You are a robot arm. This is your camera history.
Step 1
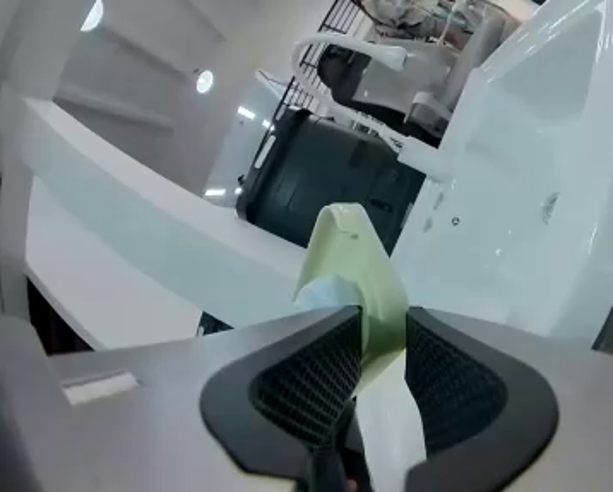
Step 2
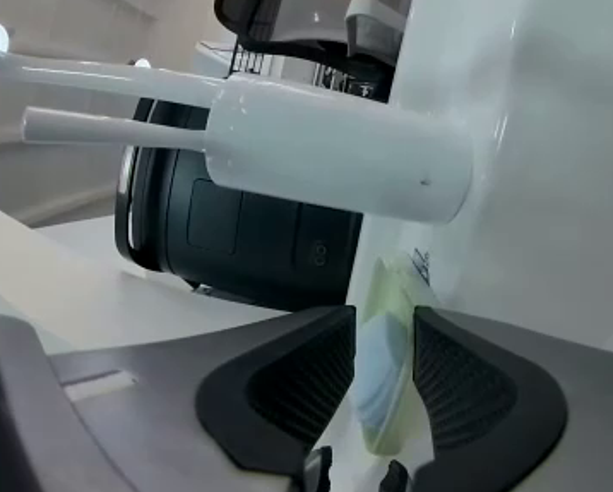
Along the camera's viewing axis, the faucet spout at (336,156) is 9.5 cm out.
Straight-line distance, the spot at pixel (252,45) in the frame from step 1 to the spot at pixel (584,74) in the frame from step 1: 659.0 cm.
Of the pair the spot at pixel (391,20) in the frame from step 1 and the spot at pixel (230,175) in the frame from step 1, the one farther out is the spot at pixel (230,175) in the frame from step 1.
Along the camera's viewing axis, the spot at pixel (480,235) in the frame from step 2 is 9.1 cm out.
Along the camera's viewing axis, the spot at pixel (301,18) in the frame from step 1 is 462.5 cm out.
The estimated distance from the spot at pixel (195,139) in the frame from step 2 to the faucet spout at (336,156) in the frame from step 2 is 6.4 cm.
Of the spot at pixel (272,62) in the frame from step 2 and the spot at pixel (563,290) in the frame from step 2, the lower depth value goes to the spot at pixel (563,290) in the frame from step 2.
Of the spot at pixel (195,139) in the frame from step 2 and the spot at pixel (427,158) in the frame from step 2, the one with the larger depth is the spot at pixel (195,139) in the frame from step 2.
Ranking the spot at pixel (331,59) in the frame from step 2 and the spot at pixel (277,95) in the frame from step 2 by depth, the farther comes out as the spot at pixel (331,59) in the frame from step 2.
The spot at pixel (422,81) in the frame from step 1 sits 100.5 cm from the camera.
